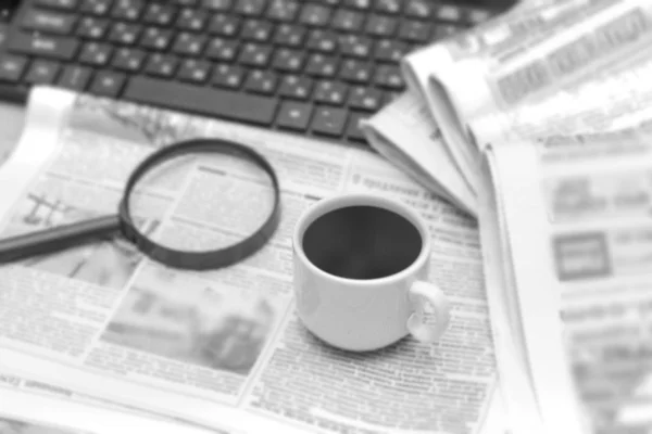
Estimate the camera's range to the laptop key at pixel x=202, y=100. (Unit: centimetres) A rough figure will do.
Close to 73 centimetres.

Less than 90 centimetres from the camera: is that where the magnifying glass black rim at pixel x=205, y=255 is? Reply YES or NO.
YES

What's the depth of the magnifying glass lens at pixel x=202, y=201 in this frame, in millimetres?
693 millimetres.

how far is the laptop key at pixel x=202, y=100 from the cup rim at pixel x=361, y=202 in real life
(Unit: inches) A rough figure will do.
Somewhere around 6 inches.

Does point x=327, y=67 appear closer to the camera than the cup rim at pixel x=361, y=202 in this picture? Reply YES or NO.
NO

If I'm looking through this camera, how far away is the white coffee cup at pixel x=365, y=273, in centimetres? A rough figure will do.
Roughly 62 centimetres from the viewpoint.

